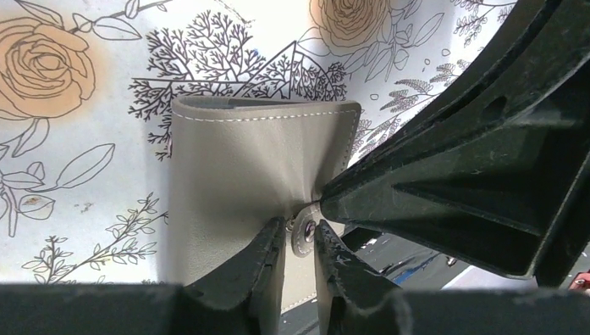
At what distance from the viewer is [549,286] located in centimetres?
11.3

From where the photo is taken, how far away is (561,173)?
0.100 meters

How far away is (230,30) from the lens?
0.120 meters

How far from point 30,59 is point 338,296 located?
96 mm

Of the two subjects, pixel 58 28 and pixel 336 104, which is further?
pixel 336 104

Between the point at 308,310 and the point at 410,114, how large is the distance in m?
0.131

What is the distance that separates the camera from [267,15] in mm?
124

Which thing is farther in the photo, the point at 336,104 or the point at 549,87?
the point at 336,104

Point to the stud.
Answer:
(308, 228)

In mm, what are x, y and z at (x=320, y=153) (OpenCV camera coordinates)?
(10, -5, 145)

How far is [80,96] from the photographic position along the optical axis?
0.105 m

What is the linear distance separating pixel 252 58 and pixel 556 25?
0.088 meters

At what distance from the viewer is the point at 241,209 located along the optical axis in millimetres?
135

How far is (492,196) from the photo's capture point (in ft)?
0.396

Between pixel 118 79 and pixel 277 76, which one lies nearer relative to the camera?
pixel 118 79

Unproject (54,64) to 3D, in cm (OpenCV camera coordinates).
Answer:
(-6.4, -2.7, 9.8)

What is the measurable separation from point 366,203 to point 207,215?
60 mm

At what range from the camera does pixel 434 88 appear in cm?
19.0
